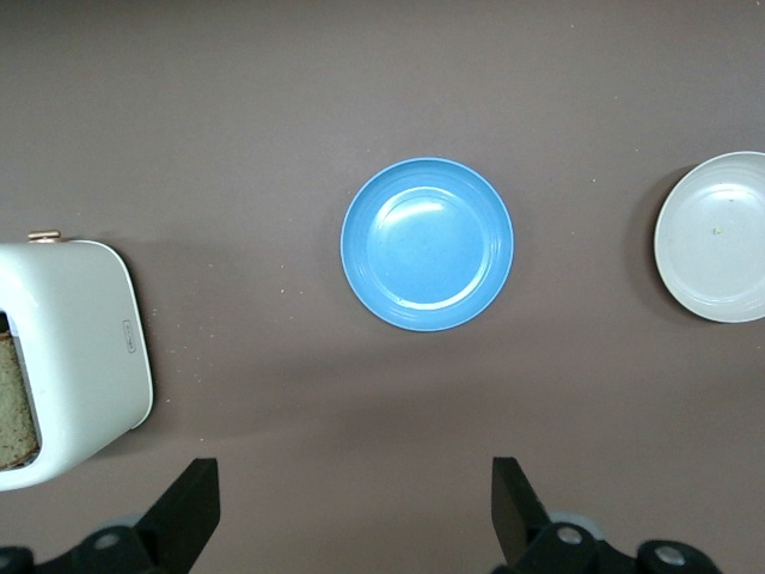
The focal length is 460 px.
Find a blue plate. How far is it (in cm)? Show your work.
Position in the image: (426, 239)
Opposite edges: (341, 244), (513, 244)
Apparent span = 513 - 341 = 172 px
Actual span ≈ 19.8 cm
Distance from the camera = focal length * actual span / apparent span = 460 * 19.8 / 172 = 53.0 cm
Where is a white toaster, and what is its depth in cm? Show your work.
Position in the image: (67, 298)
Opposite edges: (76, 240), (76, 464)
Apparent span = 464 - 240 = 224 px
Actual span ≈ 22.8 cm
Distance from the camera = focal length * actual span / apparent span = 460 * 22.8 / 224 = 46.8 cm
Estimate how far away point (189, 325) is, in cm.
56.1
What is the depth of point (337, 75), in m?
0.534
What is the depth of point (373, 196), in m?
0.533
